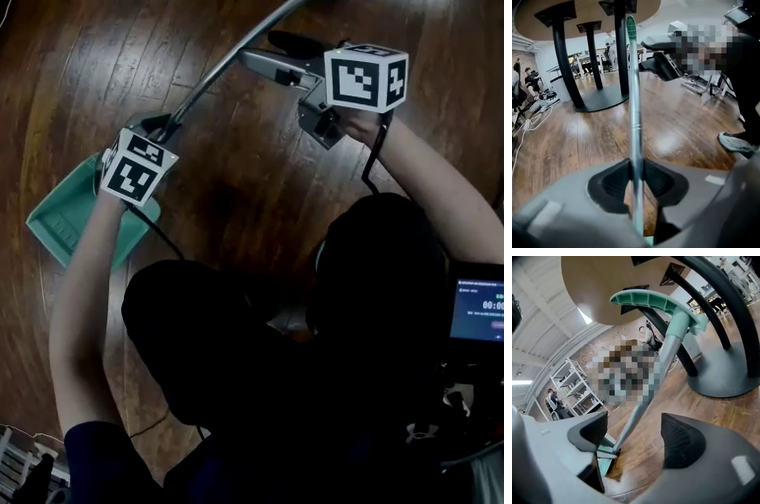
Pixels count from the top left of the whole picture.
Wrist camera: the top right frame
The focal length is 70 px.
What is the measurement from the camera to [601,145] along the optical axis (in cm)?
24.5

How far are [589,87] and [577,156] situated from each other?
91.4 centimetres

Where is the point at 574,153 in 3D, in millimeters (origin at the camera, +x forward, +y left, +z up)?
(213, 228, -113)

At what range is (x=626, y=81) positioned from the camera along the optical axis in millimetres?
502

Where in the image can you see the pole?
[636,121]

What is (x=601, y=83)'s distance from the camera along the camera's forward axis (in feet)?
2.251

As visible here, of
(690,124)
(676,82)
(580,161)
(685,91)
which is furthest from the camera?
(676,82)

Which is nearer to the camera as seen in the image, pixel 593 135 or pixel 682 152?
pixel 682 152

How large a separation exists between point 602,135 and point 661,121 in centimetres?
26.7

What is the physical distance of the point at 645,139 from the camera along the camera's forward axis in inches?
10.59

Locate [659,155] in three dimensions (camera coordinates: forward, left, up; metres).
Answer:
(0.226, -0.075, -0.102)

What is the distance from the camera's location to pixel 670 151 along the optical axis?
0.767ft

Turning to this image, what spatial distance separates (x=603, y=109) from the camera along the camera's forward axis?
40.6 centimetres

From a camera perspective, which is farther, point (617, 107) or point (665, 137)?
point (617, 107)

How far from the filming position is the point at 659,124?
321 mm

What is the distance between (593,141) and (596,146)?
0.031 metres

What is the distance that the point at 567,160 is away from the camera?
0.192 meters

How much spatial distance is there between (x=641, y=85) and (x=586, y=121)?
607 mm
